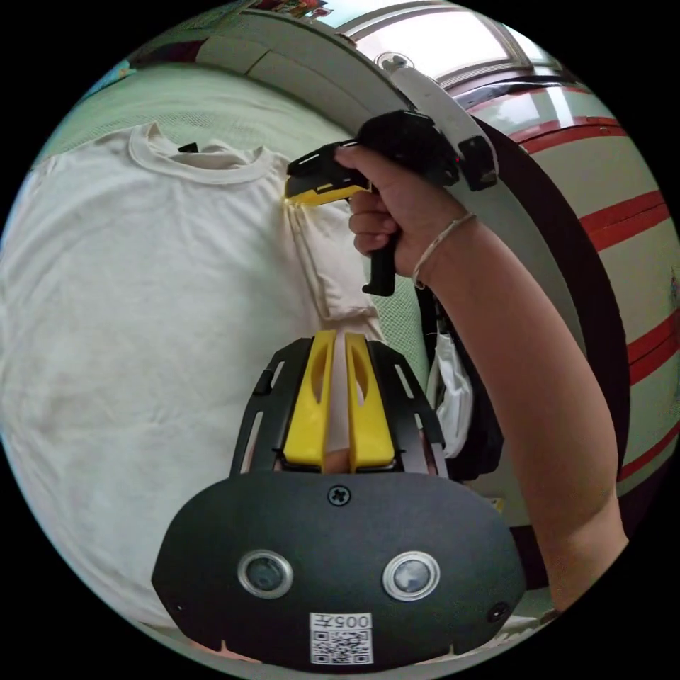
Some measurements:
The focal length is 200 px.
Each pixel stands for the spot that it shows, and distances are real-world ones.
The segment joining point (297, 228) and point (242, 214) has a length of 0.083 metres.
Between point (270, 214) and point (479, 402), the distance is 0.428 metres.
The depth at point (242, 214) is 0.192 metres.
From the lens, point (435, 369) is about 0.387 metres away.
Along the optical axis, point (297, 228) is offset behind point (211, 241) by 0.090 metres.
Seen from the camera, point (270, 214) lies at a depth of 0.223 metres.
